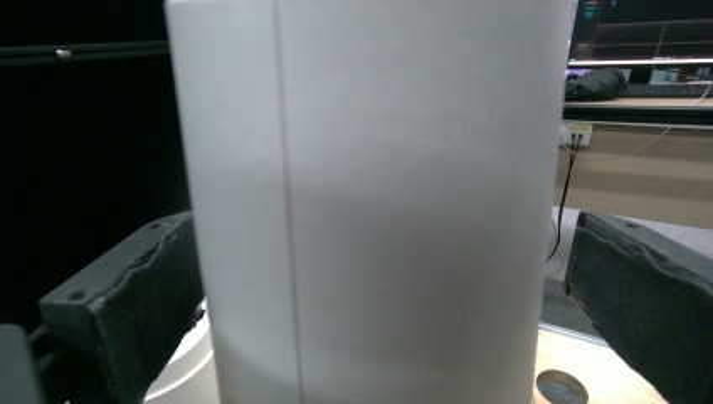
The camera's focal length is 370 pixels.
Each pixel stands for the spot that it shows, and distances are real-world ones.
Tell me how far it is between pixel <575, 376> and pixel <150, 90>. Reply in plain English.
Pixel <575, 376> and pixel <150, 90> sit about 1.2 m from each other.

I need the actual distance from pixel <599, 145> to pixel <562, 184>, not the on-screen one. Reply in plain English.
distance from pixel <599, 145> to pixel <562, 184> is roughly 0.2 m

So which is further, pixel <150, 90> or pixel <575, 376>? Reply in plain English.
Out of pixel <150, 90> and pixel <575, 376>, the one further from the camera is pixel <150, 90>.

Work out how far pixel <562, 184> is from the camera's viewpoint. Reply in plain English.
Looking through the camera, pixel <562, 184> is about 1.4 m away.

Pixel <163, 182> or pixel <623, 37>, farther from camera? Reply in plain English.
Between pixel <163, 182> and pixel <623, 37>, the more distant from the lens is pixel <623, 37>.

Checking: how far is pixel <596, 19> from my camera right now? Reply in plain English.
In camera coordinates, pixel <596, 19> has a depth of 1.4 m.

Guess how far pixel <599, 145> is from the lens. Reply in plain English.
Seen from the camera, pixel <599, 145> lies at a depth of 1.3 m.

